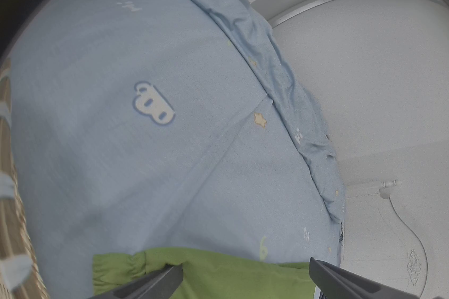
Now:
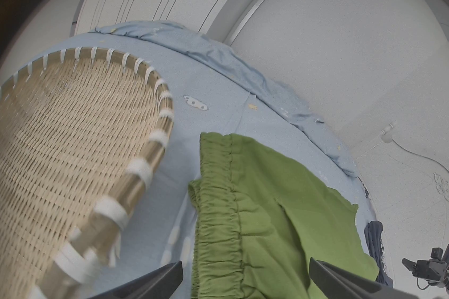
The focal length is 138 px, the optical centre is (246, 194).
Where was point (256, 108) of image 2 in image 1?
[265, 124]
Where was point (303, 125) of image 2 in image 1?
[312, 159]
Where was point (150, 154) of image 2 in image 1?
moved
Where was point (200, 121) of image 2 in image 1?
[136, 158]
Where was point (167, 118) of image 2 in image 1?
moved
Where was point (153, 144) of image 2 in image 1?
moved
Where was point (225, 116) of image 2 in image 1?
[199, 142]
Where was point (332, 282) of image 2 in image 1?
on the gripper
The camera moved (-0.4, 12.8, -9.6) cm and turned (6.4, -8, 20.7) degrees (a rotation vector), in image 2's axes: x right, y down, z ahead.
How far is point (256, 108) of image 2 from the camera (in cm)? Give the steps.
Match in image 1: (265, 124)
Lens distortion: too large to triangulate
Estimated depth ~ 36.2 cm
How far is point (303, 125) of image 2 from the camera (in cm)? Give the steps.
Match in image 1: (312, 159)
Lens distortion: too large to triangulate
Estimated depth ~ 49.9 cm
